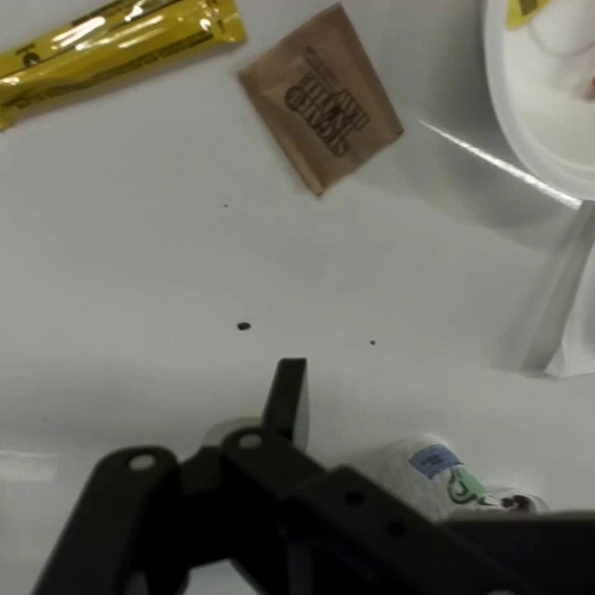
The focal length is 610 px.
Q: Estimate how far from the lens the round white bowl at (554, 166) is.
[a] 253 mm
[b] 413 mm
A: a
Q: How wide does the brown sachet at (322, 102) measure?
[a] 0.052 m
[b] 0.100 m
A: a
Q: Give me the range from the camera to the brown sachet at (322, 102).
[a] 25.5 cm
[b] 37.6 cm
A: a
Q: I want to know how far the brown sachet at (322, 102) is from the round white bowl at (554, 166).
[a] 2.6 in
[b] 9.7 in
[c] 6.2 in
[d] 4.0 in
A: d
